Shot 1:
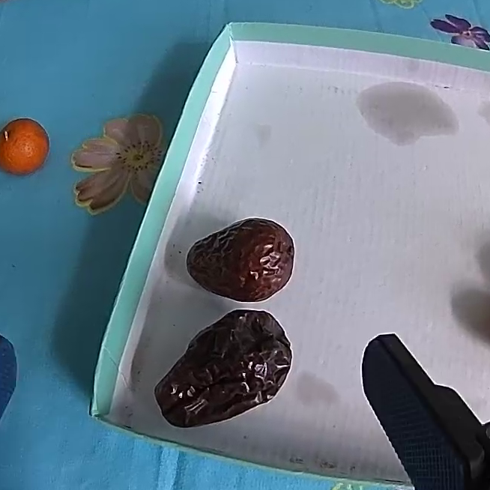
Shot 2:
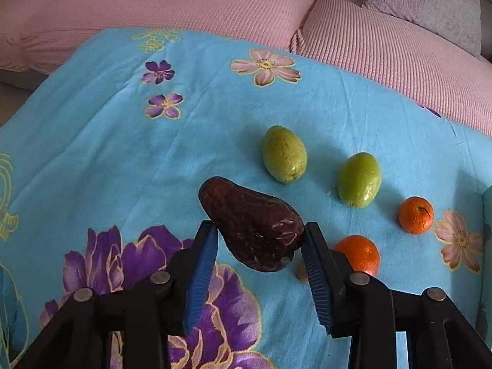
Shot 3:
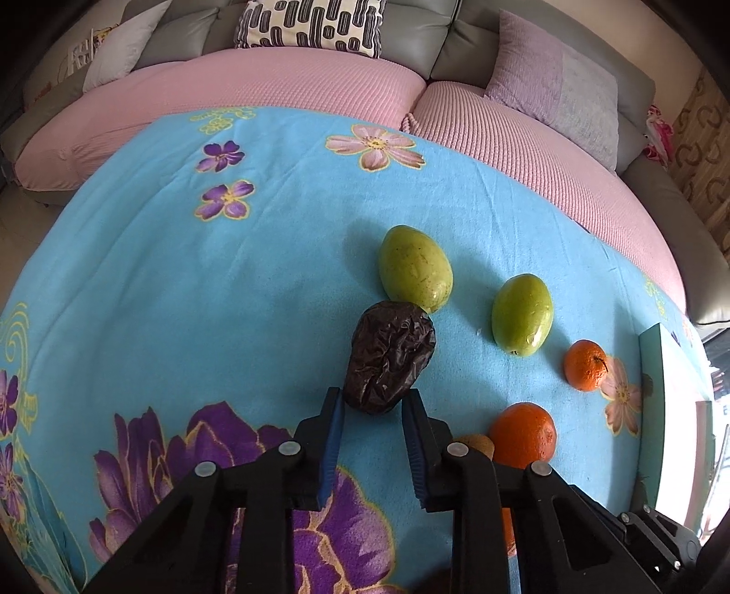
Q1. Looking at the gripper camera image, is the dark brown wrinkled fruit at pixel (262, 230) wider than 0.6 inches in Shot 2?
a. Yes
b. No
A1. a

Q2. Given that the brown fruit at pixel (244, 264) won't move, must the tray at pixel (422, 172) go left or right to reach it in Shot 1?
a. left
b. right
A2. a

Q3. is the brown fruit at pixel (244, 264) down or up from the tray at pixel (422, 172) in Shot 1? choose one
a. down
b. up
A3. a

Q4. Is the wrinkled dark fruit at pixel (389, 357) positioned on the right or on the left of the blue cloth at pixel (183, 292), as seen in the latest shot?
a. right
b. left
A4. a

